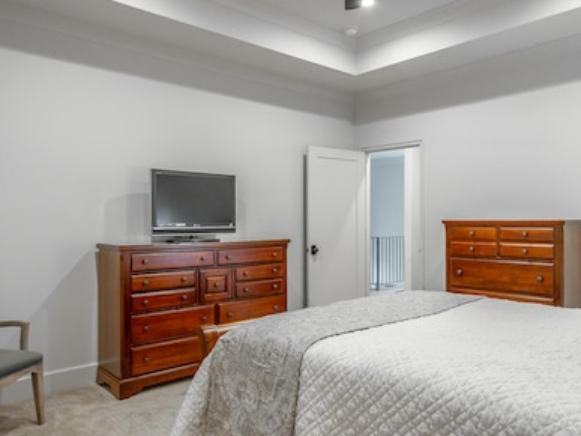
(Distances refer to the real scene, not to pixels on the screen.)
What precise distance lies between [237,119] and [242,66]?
510mm

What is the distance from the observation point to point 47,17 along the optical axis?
3765 millimetres

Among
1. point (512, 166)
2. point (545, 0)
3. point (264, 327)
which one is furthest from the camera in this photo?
point (512, 166)

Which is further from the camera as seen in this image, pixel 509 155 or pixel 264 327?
pixel 509 155

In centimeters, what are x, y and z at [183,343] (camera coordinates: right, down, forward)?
(-79, 95, 389)

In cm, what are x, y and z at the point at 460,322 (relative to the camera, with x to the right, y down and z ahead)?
(78, 48, 218)

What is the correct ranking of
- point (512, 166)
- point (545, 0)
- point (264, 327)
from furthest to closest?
point (512, 166) → point (545, 0) → point (264, 327)

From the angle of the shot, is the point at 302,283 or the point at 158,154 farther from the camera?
the point at 302,283

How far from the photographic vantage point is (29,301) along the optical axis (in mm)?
3773

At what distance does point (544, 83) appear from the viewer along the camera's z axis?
404 cm

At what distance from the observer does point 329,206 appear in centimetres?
535

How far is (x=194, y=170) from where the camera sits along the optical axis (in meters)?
4.55

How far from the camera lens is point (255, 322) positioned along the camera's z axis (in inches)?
89.3

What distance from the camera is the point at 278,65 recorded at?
473 cm

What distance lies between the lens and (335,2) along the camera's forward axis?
4.03 meters

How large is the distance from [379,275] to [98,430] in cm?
585

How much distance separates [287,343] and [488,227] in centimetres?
263

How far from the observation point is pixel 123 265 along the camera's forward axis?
3.62 metres

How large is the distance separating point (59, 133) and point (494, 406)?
3.61 meters

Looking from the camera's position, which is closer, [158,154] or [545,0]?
[545,0]

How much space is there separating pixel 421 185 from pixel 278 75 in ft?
6.18

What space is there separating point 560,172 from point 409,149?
1716mm

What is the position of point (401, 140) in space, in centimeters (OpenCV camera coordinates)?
(124, -86, 525)
